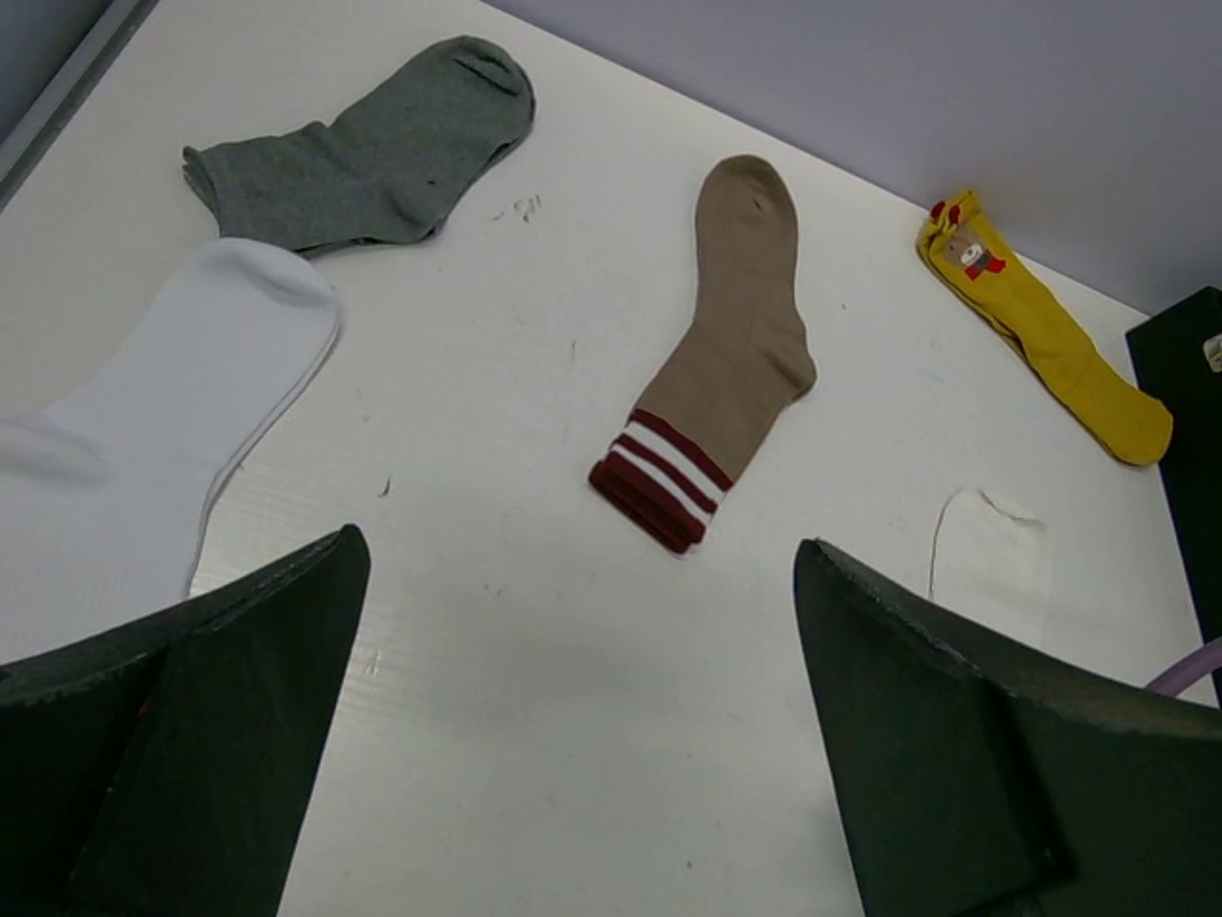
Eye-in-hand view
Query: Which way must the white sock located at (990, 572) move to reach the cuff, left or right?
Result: left
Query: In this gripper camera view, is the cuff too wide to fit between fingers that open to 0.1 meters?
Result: no
